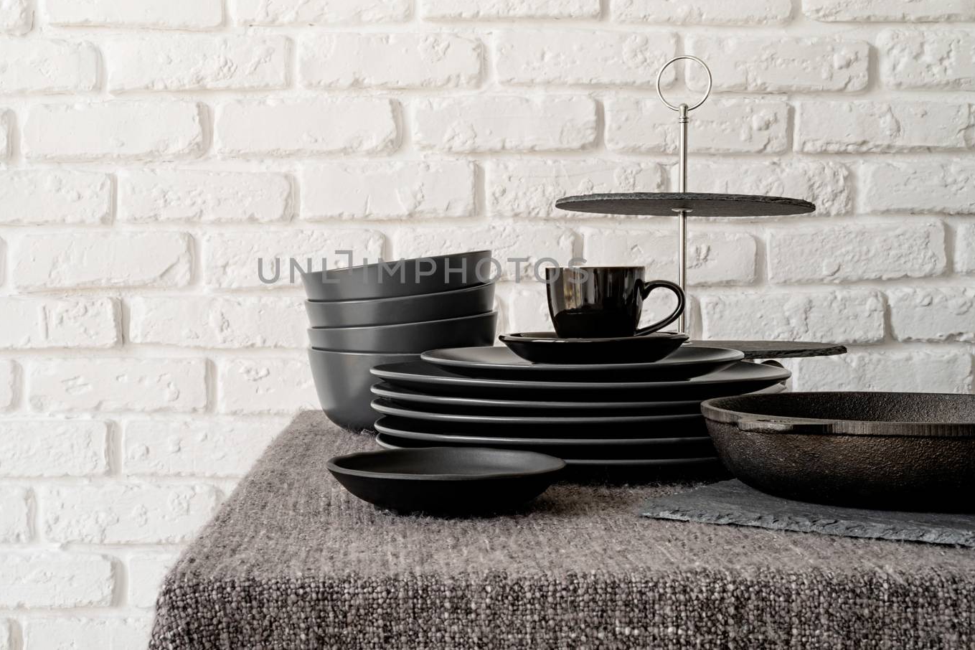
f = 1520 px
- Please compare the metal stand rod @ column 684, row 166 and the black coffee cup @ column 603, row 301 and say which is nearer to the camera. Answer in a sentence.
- Out of the metal stand rod @ column 684, row 166 and the black coffee cup @ column 603, row 301, closest to the camera is the black coffee cup.
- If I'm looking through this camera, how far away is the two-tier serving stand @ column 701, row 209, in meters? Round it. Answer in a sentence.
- Seen from the camera, the two-tier serving stand @ column 701, row 209 lies at a depth of 1.21 m.
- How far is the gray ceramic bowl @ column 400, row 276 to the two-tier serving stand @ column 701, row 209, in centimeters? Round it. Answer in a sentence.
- As the crow flies, the gray ceramic bowl @ column 400, row 276 to the two-tier serving stand @ column 701, row 209 is 26 cm.
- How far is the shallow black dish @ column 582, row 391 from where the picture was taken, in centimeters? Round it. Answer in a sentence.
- From the viewpoint of this photo, the shallow black dish @ column 582, row 391 is 91 cm away.
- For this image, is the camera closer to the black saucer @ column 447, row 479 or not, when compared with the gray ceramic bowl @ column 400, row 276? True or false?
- True.
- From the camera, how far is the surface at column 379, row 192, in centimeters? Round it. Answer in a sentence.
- The surface at column 379, row 192 has a depth from the camera of 150 cm.
